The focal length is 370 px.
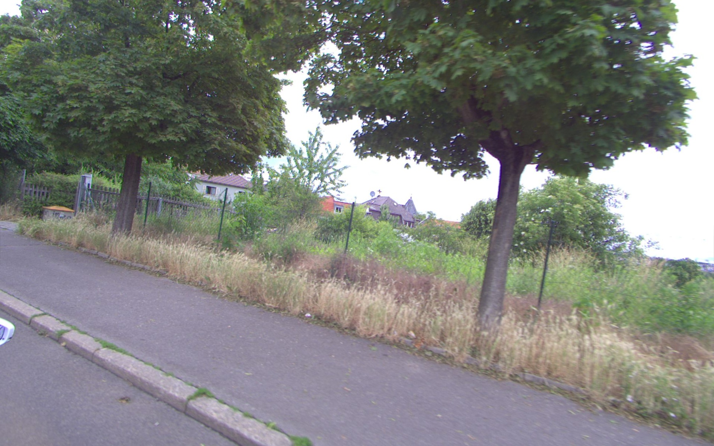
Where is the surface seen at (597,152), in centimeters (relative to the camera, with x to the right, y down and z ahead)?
(222, -72, 341)

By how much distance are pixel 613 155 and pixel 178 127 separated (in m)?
6.82

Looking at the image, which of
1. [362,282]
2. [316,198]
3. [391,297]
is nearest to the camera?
[391,297]

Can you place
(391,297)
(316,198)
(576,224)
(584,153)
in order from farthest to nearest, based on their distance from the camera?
(316,198), (576,224), (391,297), (584,153)

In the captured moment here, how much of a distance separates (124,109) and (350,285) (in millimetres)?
4541

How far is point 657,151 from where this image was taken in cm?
353

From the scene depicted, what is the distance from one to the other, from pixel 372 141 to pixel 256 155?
393cm

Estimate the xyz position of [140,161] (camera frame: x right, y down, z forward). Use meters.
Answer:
(-4.92, -1.56, 8.25)

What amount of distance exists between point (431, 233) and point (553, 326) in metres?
16.5

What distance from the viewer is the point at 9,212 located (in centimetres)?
1266

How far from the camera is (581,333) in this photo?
445 centimetres

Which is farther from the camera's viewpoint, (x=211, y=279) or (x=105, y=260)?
(x=105, y=260)

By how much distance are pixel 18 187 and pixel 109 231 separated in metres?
7.50

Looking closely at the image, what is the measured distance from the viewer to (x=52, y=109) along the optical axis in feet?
20.7

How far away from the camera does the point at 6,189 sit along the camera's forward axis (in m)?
13.7

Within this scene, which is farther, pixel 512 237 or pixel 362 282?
pixel 362 282

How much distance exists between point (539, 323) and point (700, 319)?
2137 mm

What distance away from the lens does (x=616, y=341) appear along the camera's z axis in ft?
13.4

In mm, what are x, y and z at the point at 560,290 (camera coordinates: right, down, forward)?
(3254, 886, 5913)

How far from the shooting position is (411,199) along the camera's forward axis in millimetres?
68260

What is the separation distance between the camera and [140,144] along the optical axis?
21.9 ft

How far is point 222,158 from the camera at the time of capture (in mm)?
7613

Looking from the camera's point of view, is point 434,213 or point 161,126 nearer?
point 161,126
